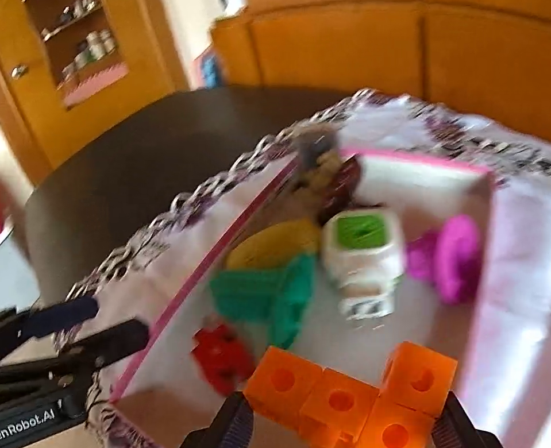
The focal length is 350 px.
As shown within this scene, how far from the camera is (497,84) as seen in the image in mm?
404

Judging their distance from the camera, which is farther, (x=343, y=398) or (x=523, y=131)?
(x=523, y=131)

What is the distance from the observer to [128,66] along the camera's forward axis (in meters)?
1.74

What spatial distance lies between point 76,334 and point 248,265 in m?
0.20

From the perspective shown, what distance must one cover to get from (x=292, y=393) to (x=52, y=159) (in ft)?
6.45

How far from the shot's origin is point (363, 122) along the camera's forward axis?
452 millimetres

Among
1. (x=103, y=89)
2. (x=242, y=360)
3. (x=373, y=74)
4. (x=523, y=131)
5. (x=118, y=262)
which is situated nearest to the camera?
(x=242, y=360)

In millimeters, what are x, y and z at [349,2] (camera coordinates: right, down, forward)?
(99, -381, 501)

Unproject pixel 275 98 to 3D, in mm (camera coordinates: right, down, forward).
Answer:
(-7, -236, 634)

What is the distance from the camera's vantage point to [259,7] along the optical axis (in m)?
0.64

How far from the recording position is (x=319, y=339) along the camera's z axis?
0.22 metres

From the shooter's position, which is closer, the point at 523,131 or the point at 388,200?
the point at 388,200

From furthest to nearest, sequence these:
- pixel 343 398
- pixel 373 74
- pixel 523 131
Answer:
pixel 373 74 → pixel 523 131 → pixel 343 398

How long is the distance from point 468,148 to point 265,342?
31.0 centimetres

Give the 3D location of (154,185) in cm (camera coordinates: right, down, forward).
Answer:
(-17.2, -6.1, 48.4)

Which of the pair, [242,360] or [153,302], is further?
[153,302]

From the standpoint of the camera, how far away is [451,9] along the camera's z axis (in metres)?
0.39

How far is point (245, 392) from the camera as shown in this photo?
10.6 cm

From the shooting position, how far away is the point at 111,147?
73.3 centimetres

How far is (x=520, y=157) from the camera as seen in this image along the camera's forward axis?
0.33 meters

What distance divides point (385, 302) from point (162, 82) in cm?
205.7

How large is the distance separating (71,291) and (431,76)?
567 mm

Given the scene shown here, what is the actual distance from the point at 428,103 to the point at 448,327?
434 mm
